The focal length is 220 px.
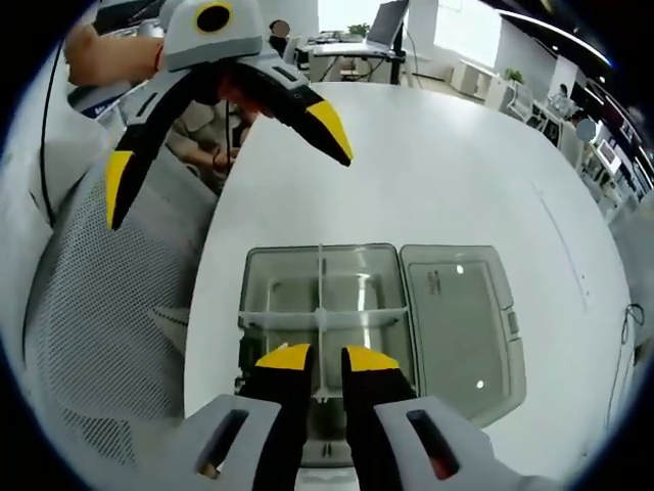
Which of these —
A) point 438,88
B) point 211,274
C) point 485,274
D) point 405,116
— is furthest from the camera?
point 438,88

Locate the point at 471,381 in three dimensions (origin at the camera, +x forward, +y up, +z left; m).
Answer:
(0.120, -0.104, -0.114)

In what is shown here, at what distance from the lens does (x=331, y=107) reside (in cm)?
12.6

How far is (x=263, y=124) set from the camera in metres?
0.37

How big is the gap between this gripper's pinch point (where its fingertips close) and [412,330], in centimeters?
5.3

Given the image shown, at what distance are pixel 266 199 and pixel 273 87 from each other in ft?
0.49

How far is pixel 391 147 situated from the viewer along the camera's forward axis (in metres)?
0.31

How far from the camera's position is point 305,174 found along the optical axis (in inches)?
10.82

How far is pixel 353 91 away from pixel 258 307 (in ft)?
1.87

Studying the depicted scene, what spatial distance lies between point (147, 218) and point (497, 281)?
362 millimetres

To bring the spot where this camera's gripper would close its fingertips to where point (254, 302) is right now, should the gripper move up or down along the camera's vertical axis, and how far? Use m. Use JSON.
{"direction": "up", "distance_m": 0.021}

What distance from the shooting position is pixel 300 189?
0.26 m

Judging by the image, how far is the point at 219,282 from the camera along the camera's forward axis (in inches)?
7.80

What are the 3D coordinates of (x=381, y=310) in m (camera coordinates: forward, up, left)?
(0.129, -0.038, -0.034)

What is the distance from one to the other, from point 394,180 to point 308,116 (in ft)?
0.58

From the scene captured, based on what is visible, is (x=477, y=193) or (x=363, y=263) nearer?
(x=363, y=263)

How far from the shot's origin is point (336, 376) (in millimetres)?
152

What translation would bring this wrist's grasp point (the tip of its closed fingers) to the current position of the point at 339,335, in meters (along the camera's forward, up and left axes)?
(0.044, -0.008, -0.006)

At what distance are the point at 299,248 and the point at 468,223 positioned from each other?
0.21 metres

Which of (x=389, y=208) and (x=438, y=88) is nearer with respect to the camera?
(x=389, y=208)

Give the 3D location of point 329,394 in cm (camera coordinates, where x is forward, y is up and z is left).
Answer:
(14.2, -11.2, -0.1)

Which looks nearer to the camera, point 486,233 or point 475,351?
point 475,351

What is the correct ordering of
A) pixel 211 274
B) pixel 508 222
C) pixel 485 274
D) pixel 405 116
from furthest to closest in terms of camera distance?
pixel 405 116, pixel 508 222, pixel 211 274, pixel 485 274

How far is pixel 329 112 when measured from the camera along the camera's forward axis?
0.12 meters

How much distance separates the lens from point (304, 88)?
123mm

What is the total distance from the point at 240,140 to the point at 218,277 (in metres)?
0.68

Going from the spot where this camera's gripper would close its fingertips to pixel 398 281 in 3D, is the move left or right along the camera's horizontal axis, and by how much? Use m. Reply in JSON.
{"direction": "right", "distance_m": 0.049}
